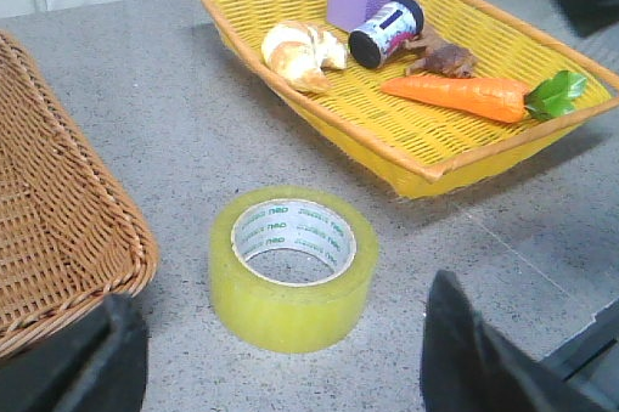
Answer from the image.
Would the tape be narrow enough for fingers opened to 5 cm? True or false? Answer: False
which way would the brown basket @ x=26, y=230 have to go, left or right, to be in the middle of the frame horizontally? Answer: Right
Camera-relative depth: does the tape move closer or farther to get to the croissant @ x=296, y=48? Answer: Farther
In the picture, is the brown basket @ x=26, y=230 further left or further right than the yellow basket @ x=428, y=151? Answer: Left
